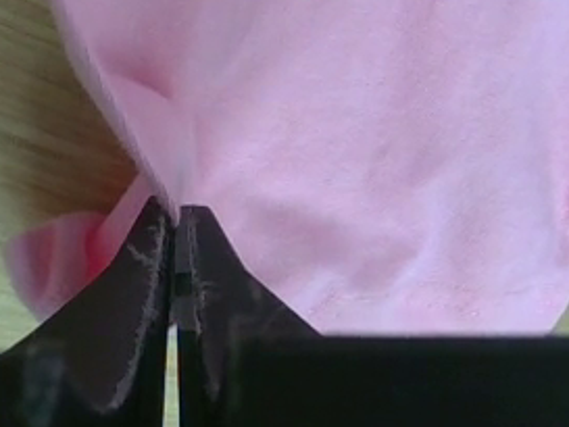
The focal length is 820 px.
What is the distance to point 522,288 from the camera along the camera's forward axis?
0.760 ft

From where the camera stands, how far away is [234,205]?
182mm

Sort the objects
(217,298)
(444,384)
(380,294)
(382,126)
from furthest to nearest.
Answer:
1. (380,294)
2. (382,126)
3. (217,298)
4. (444,384)

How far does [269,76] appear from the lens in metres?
0.17

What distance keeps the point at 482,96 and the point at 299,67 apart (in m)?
0.05

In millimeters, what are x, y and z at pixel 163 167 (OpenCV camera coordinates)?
(-24, -9, 161)

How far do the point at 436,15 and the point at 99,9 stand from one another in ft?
0.24

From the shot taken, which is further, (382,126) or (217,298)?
(382,126)

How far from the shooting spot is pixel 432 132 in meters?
0.19

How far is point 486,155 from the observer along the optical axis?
202 mm

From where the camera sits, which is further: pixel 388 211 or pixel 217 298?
pixel 388 211

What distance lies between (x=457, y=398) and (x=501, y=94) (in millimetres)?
169

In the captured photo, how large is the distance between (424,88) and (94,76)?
7.5 centimetres

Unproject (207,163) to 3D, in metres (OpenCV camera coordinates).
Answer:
(-0.017, -0.011, 0.173)

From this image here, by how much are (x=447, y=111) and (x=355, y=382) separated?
0.16 meters

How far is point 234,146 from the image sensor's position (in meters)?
0.17

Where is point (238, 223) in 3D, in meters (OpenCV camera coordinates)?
(-0.011, 0.002, 0.185)

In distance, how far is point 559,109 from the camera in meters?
0.20

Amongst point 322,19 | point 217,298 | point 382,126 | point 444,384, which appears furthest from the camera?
point 382,126

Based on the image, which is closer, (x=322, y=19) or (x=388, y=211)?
(x=322, y=19)

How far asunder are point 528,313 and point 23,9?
0.534 ft

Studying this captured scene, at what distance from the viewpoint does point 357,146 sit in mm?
187

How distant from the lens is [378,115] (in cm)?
18.4
